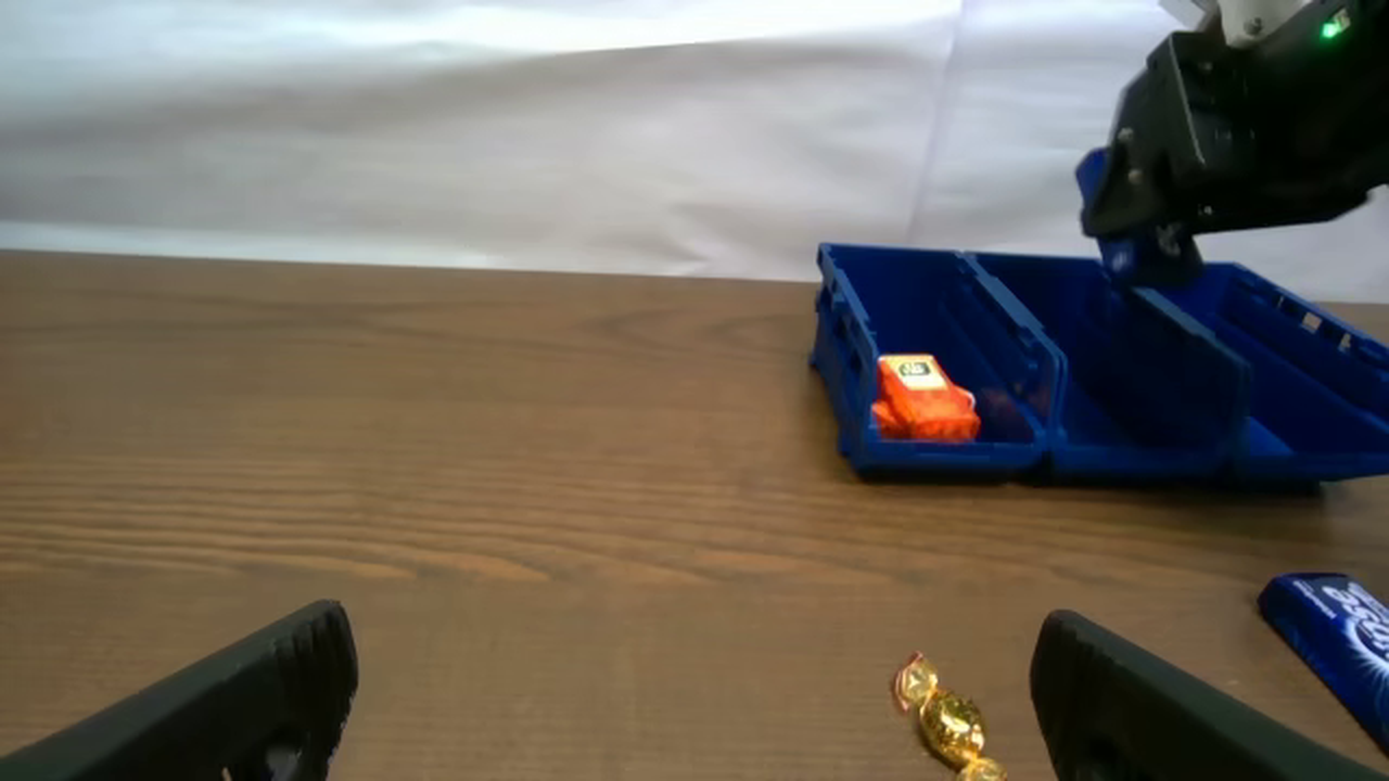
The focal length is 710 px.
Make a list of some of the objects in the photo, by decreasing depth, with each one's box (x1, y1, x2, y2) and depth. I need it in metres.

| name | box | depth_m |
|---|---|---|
| blue plastic bin | [812, 245, 1063, 479] | 0.475 |
| blue plastic bin | [970, 254, 1250, 479] | 0.414 |
| blue plastic bin | [1165, 263, 1389, 482] | 0.396 |
| orange snack packet | [872, 354, 981, 443] | 0.377 |
| blue snack packet | [1259, 573, 1389, 751] | 0.286 |
| gold wrapped candy | [892, 653, 1007, 781] | 0.259 |

